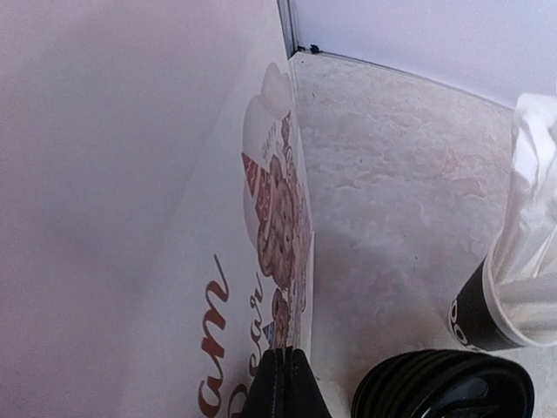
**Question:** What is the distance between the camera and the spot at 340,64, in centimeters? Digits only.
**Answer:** 47.4

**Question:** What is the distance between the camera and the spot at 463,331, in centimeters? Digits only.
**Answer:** 20.1

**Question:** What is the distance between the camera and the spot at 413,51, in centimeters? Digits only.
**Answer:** 43.9

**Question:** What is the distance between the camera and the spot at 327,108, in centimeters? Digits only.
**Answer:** 41.2

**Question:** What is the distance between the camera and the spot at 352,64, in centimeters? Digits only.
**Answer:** 47.1

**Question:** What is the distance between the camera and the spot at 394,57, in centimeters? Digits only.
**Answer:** 47.0

